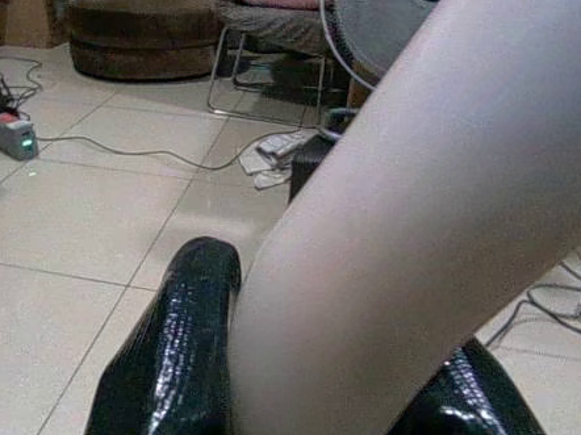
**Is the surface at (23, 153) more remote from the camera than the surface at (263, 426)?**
Yes

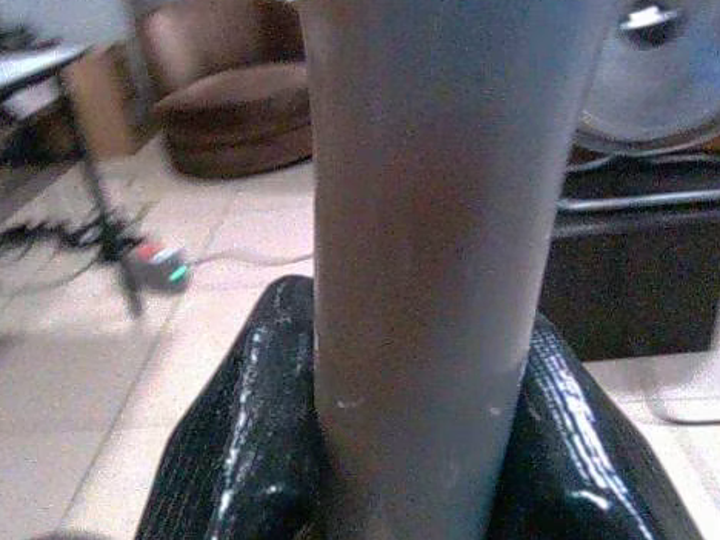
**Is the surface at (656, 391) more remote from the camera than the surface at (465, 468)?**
Yes

